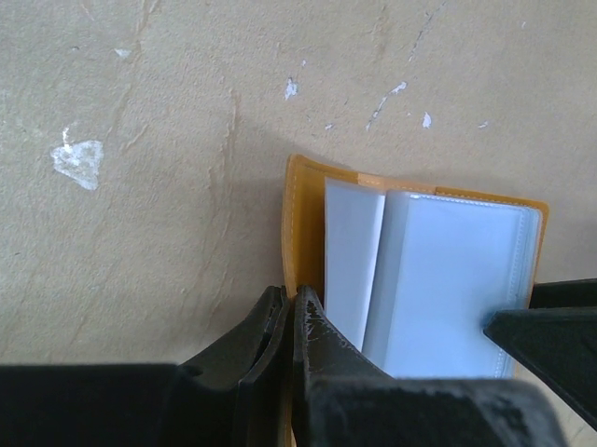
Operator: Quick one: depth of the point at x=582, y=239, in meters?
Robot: 0.247 m
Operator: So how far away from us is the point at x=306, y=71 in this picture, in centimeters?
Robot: 16.9 cm
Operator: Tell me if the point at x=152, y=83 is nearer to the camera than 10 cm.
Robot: No
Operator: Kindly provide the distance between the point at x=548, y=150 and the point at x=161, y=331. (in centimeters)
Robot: 22.7 cm
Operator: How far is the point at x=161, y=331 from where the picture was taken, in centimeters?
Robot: 16.1 cm
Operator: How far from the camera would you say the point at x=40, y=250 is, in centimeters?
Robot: 14.3 cm
